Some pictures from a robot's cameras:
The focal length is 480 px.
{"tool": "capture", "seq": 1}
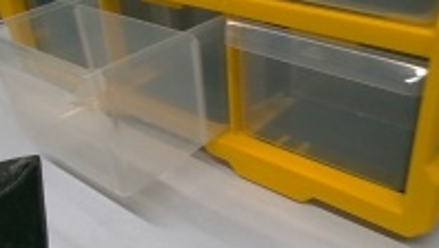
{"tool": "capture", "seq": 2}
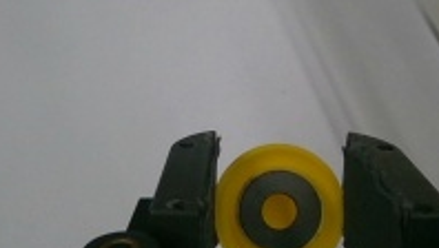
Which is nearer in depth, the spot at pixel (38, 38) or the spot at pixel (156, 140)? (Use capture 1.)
the spot at pixel (156, 140)
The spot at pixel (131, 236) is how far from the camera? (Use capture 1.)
about 28 centimetres
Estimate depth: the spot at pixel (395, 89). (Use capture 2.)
about 22 centimetres
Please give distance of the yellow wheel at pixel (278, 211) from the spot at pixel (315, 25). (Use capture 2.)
about 17 centimetres
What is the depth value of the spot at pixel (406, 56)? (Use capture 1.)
about 22 centimetres
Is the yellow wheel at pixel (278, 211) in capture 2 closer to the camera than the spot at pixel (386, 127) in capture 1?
yep
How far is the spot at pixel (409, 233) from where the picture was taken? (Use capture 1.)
about 25 centimetres
